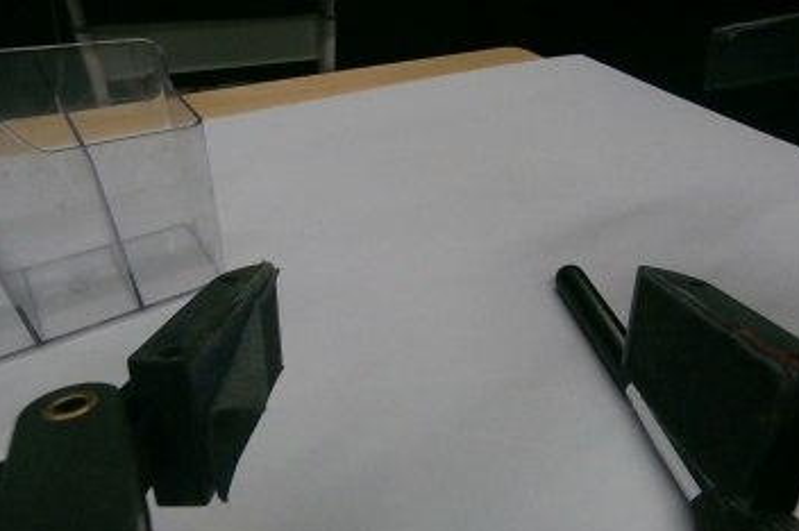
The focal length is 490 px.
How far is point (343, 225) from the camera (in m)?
0.297
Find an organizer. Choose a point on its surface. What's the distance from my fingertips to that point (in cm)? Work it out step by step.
Where the fingertips would meet: pixel (449, 300), depth ≈ 11.2 cm
Organizer: pixel (71, 232), depth ≈ 18.7 cm
Forward = object depth - fingertip depth = 18.7 - 11.2 = 7.5 cm
Right of the fingertips ≈ -13.7 cm
Down from the fingertips ≈ -2.2 cm
Distance = sqrt(forward^2 + right^2 + down^2) = sqrt(7.5^2 + (-13.7)^2 + (-2.2)^2) = 15.8 cm
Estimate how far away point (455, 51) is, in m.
1.509
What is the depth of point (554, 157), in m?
0.397
